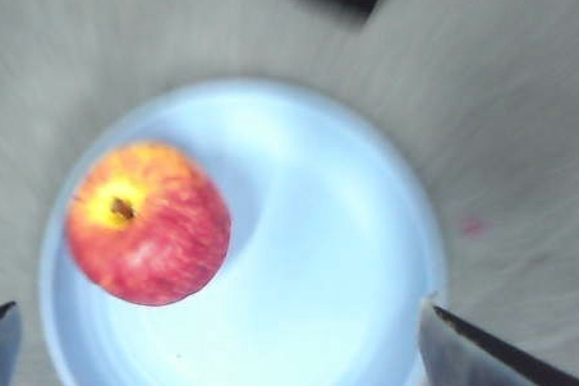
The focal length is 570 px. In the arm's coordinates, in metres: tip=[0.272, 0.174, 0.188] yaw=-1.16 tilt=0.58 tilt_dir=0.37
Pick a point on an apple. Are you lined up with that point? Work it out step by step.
Apple: pixel (147, 230)
Spot straight below the gripper: (212, 321)
Gap right in the picture ~ -0.030 m
Gap up in the picture ~ 0.038 m
Picture right, in the arm's axes = (cos(yaw), sin(yaw)) = (cos(-1.16), sin(-1.16)) = (0.399, -0.917)
Picture up, in the arm's axes = (-sin(yaw), cos(yaw)) = (0.917, 0.399)
Move = gap right * picture right + gap up * picture up = -0.030 * (0.399, -0.917) + 0.038 * (0.917, 0.399) = (0.023, 0.043) m
New position = tip + move = (0.272, 0.174) + (0.023, 0.043) = (0.295, 0.217) m
Length of the move = sqrt(0.023**2 + 0.043**2) = 0.049 m
Lined up (within 0.02 m)? 0.049 >= 0.02, so no
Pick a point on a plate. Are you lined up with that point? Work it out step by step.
Plate: pixel (281, 368)
Spot straight below the gripper: (212, 321)
Gap right in the picture ~ 0.037 m
Gap up in the picture ~ -0.024 m
Picture right, in the arm's axes = (cos(yaw), sin(yaw)) = (cos(-1.16), sin(-1.16)) = (0.399, -0.917)
Picture up, in the arm's axes = (-sin(yaw), cos(yaw)) = (0.917, 0.399)
Move = gap right * picture right + gap up * picture up = 0.037 * (0.399, -0.917) + (-0.024) * (0.917, 0.399) = (-0.007, -0.044) m
New position = tip + move = (0.272, 0.174) + (-0.007, -0.044) = (0.265, 0.130) m
Length of the move = sqrt((-0.007)**2 + (-0.044)**2) = 0.045 m
Lined up (within 0.02 m)? 0.045 >= 0.02, so no
